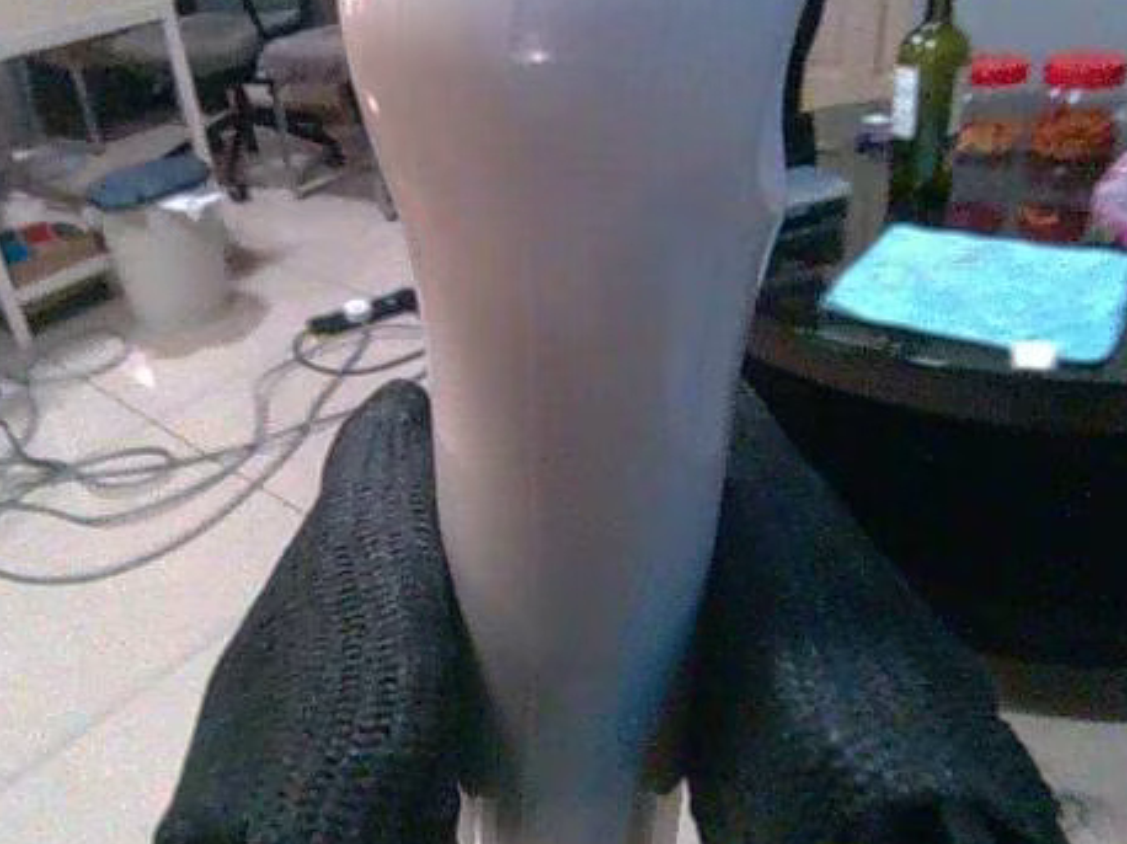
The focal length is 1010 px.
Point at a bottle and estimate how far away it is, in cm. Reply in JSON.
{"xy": [933, 57], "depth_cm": 97.3}
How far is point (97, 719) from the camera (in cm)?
108.4
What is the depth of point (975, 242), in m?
0.961
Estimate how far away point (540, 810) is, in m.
0.077
